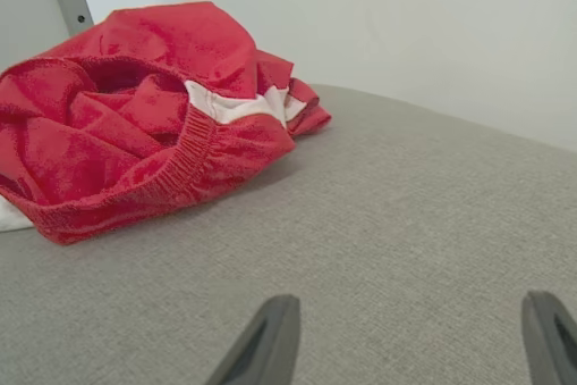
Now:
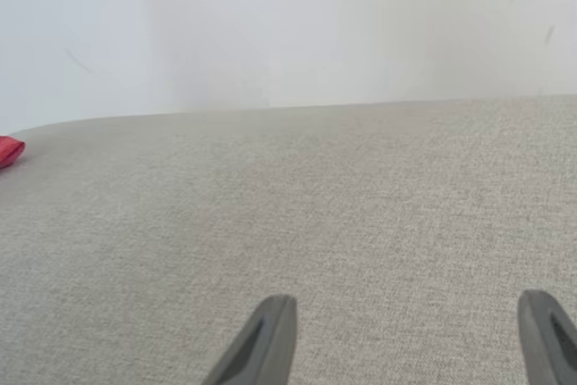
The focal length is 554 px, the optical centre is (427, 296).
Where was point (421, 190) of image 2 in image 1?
out of view
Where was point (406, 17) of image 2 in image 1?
out of view
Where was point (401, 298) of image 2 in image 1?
out of view
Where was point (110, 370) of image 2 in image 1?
out of view
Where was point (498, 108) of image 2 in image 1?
out of view
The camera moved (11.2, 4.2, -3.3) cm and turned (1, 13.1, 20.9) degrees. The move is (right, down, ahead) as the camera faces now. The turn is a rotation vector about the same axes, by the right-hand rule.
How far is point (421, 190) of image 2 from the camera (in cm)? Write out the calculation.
Same point in image 1: out of view, so can't triangulate
Depth by eye: about 27.7 cm
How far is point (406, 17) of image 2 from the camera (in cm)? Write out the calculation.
Same point in image 1: out of view, so can't triangulate
Depth by eye: about 53.8 cm
